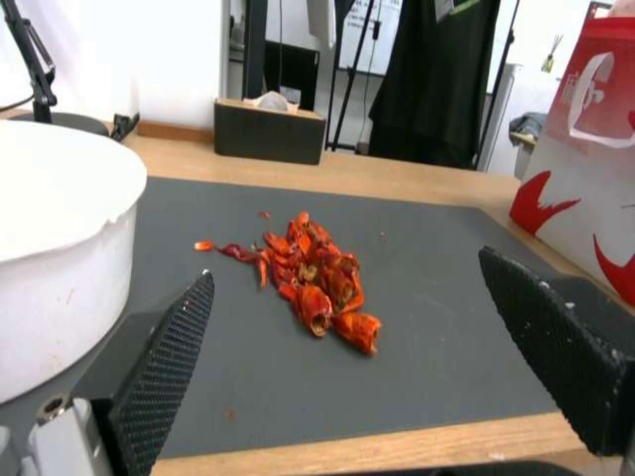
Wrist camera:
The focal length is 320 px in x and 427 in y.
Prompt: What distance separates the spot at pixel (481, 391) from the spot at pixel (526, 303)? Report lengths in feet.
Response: 0.8 feet

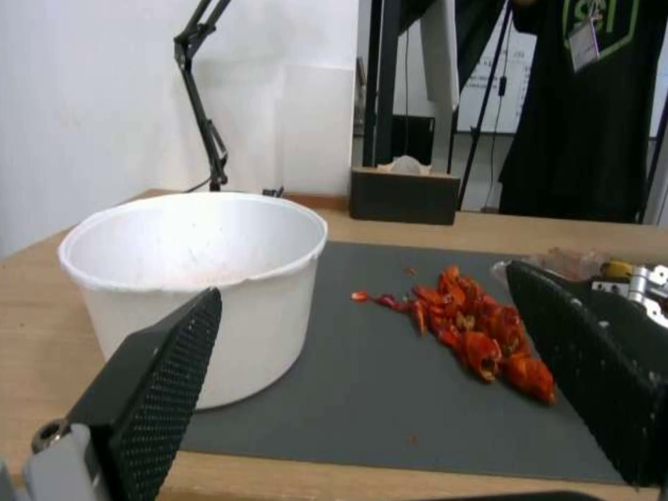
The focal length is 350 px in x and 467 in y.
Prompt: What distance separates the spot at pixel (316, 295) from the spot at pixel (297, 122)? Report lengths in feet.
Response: 1.3 feet

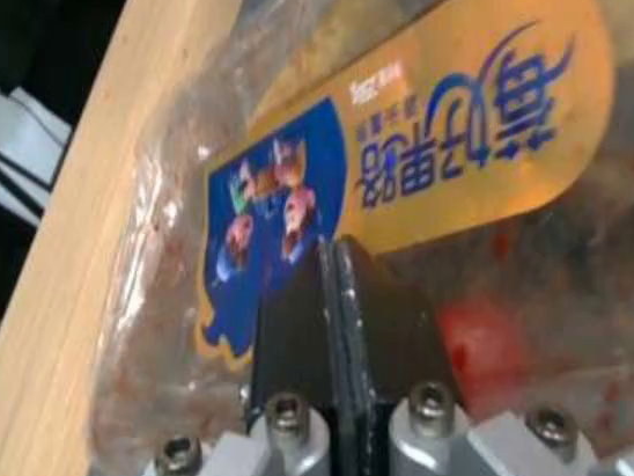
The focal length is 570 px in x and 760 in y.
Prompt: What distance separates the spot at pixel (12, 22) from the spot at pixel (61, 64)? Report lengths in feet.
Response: 0.3 feet

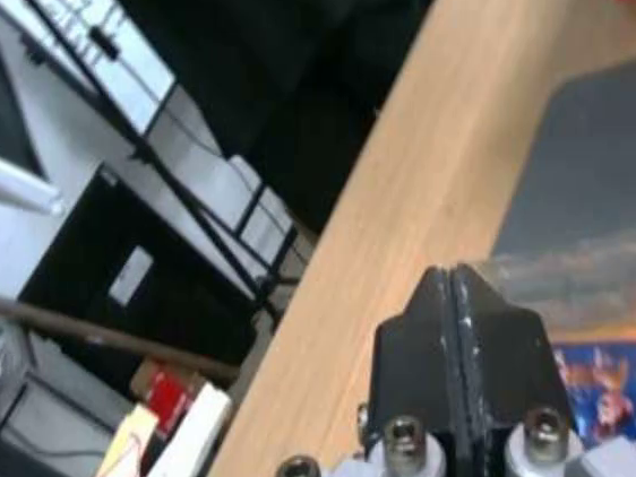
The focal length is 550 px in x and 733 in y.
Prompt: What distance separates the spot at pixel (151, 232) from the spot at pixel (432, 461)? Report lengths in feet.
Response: 7.6 feet

